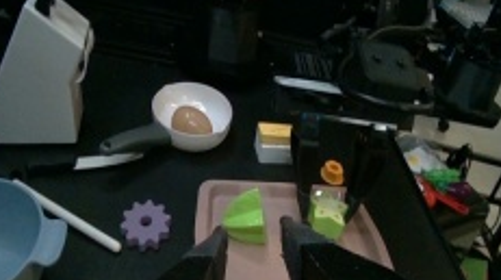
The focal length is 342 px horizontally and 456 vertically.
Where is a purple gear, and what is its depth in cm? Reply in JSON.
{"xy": [144, 227], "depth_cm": 36.6}
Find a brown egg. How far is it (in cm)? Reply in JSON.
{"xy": [191, 116], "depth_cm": 46.7}
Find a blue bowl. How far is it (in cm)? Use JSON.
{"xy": [0, 253], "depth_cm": 31.6}
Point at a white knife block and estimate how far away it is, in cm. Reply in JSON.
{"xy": [35, 70], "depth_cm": 38.6}
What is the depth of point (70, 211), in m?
0.37
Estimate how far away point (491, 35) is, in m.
0.71
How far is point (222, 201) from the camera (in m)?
0.42
